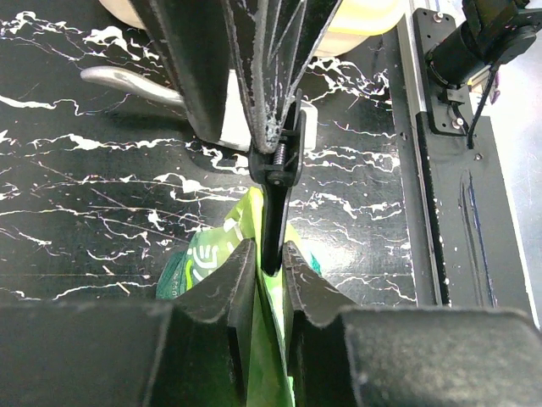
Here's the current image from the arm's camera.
Input: What is the distance between the camera and point [471, 350]?
A) 3.1 cm B) 2.0 cm
Output: A
Input: Is the camera more than 70 cm away from point [138, 214]?
A) No B) Yes
Output: A
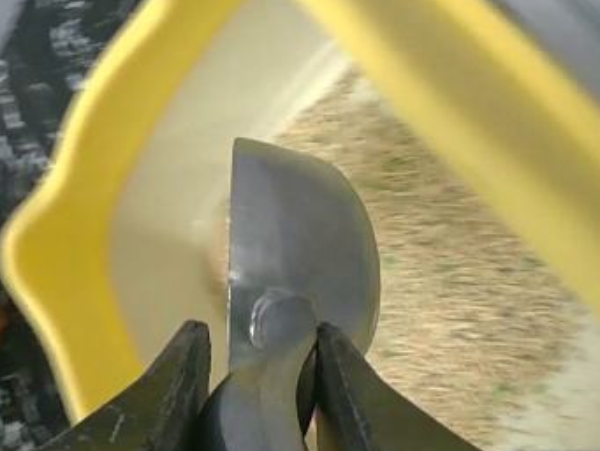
Input: What is the distance between the camera and point [433, 295]?
A) 36.2 cm B) 23.7 cm C) 15.6 cm D) 10.2 cm
Output: A
Input: Is the camera more than 58 cm away from point [558, 293]?
A) No B) Yes
Output: A
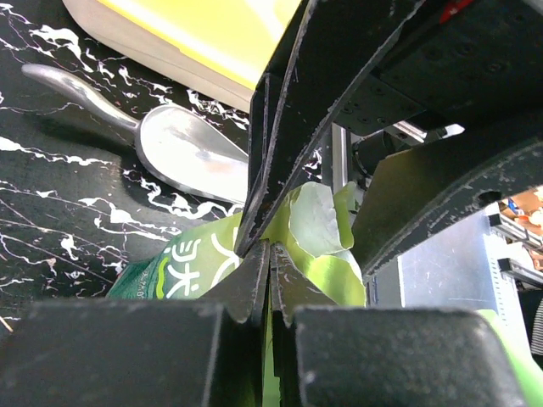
Input: What is the distance between the camera and point [473, 19]?
A) 4.1 cm B) 2.1 cm C) 1.1 cm D) 8.0 cm
Output: D
Input: Is the camera more than 14 cm away from point [58, 133]?
A) Yes B) No
Output: A
